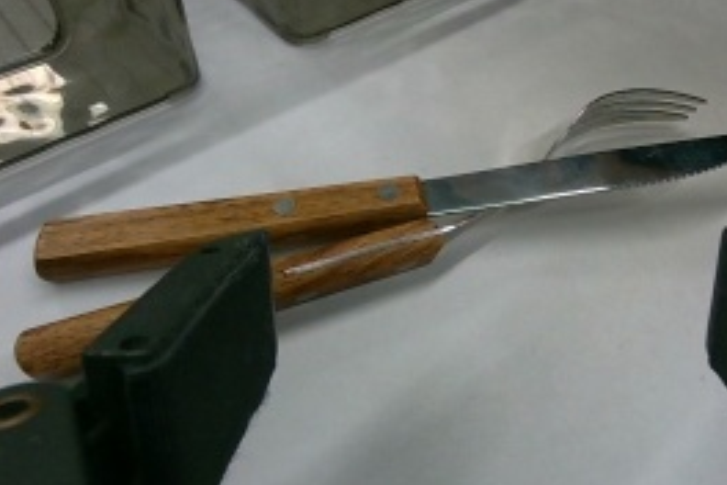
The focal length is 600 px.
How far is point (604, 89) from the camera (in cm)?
22.2
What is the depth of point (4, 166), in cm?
16.7
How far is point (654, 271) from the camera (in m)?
0.173
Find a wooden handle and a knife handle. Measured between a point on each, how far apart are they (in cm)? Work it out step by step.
Wooden handle: pixel (323, 271), depth ≈ 14.7 cm
Knife handle: pixel (119, 241), depth ≈ 14.8 cm
Difference across the image ≈ 5.2 cm
Depth difference = 14.8 − 14.7 = 0.1 cm
Straight-line distance = √(difference across the image² + depth difference²) = √(5.2² + 0.1²) = 5.2 cm
